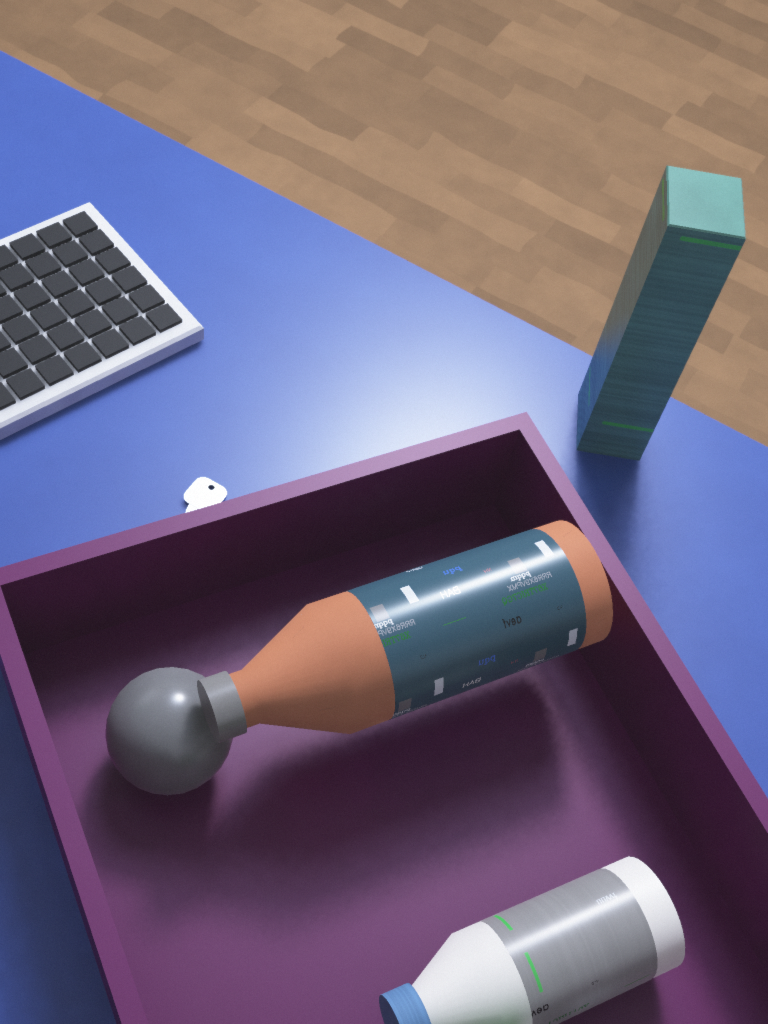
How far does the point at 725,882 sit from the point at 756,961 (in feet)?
0.127

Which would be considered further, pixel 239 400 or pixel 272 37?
pixel 272 37

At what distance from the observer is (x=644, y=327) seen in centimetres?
69.9

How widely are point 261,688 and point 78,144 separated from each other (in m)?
0.479

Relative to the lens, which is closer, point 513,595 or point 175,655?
point 513,595

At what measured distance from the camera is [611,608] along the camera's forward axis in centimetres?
62.4

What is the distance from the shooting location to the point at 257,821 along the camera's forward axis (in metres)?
0.634

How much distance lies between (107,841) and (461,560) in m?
0.216

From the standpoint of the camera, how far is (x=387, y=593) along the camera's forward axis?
60.0cm

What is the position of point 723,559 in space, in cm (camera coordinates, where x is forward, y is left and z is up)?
(76.0, -19.9, -2.8)

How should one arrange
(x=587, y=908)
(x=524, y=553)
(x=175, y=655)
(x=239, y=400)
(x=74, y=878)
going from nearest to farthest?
(x=74, y=878)
(x=587, y=908)
(x=524, y=553)
(x=175, y=655)
(x=239, y=400)

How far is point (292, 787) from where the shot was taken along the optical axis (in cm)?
64.6

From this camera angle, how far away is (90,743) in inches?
25.44

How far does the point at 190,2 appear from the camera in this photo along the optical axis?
88.15 inches

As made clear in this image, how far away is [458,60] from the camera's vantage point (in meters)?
2.239

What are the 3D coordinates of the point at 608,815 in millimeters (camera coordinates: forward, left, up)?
(658, -114, -154)

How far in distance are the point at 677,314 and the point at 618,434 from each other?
4.17 inches
